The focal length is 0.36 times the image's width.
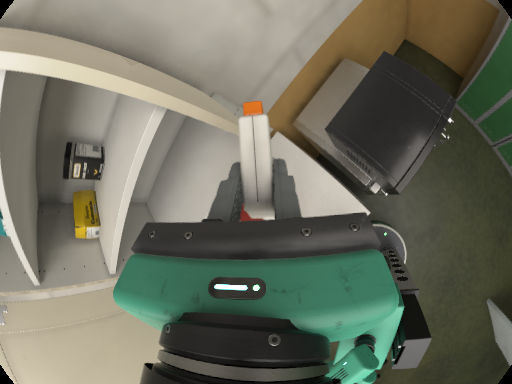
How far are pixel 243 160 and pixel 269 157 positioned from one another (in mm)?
20

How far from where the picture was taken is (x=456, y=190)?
38.23 inches

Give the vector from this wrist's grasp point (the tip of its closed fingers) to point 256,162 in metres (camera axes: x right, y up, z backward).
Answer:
(-0.003, 0.002, 0.027)

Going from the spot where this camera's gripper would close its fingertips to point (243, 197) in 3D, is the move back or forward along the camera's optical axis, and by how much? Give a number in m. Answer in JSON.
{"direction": "back", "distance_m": 0.025}

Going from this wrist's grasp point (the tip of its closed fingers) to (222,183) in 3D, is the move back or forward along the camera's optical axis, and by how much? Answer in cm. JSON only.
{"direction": "back", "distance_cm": 3.1}

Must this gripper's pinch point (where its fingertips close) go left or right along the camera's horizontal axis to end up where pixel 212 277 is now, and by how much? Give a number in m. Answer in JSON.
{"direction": "left", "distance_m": 0.018}

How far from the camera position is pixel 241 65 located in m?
0.547

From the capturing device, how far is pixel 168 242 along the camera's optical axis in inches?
2.92

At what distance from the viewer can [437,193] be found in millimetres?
1091

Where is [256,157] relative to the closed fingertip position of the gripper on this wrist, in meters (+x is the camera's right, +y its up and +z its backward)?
(-0.003, 0.006, 0.027)

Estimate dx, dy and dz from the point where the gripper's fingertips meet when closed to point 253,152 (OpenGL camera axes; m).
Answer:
(-0.005, 0.010, 0.027)

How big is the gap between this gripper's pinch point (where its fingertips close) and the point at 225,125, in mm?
177

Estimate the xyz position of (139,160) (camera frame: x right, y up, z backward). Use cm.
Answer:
(-17.9, 4.8, -24.5)

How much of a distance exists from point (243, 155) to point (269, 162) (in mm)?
20

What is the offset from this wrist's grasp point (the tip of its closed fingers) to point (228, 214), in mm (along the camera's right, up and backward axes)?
(-19, -32, 58)

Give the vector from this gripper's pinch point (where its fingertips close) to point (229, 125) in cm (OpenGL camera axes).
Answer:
(-4.9, 9.7, -14.5)

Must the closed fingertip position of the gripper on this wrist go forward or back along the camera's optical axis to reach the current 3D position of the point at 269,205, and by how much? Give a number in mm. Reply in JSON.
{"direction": "back", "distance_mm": 25}

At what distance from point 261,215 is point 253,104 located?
0.094 meters

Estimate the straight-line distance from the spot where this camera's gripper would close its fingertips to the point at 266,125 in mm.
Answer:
42

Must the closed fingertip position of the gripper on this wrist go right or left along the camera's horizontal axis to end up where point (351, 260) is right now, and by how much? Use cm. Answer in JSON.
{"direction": "right", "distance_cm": 3.0}
